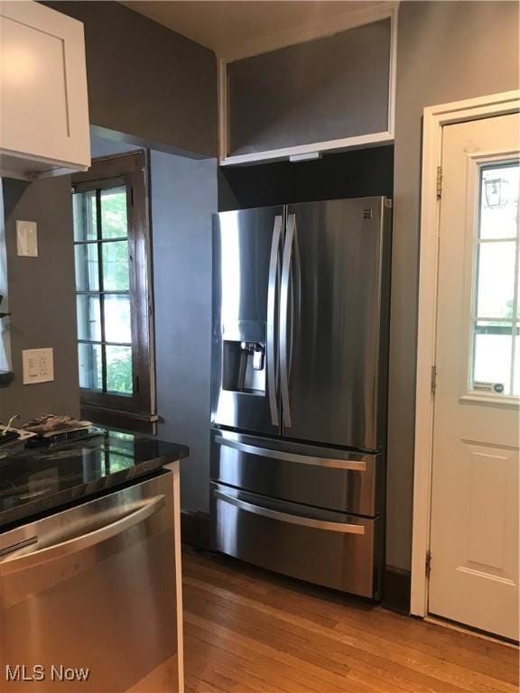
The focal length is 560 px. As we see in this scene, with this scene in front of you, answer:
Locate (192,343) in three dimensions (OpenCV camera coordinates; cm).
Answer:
(-37, -2, 306)

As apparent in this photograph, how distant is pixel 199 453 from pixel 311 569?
0.87 metres

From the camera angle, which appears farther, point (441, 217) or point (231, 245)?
point (231, 245)

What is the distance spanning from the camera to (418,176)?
7.66 ft

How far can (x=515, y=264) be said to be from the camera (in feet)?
7.15

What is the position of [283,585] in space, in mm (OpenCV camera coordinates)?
(119, 1188, 2764)

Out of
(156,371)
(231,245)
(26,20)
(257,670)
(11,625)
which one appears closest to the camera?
(11,625)

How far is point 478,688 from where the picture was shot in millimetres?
2047

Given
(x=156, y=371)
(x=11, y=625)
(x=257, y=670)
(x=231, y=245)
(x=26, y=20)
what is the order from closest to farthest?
(x=11, y=625) < (x=26, y=20) < (x=257, y=670) < (x=231, y=245) < (x=156, y=371)

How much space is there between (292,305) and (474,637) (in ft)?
5.32

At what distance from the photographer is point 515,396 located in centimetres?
221

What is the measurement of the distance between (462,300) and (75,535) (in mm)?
1705

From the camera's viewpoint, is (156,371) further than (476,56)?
Yes

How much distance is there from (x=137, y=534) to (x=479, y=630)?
164 centimetres

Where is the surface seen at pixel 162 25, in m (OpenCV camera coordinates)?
(-0.44, -1.44, 2.50)

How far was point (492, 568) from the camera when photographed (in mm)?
2312

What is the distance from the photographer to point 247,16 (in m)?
2.43

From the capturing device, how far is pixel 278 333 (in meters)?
2.58

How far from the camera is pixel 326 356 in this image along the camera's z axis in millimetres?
2480

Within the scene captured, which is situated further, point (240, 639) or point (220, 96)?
point (220, 96)

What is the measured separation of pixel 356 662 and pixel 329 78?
8.15ft

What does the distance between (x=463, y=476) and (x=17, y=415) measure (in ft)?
5.90

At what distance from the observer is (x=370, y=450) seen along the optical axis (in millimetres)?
2438
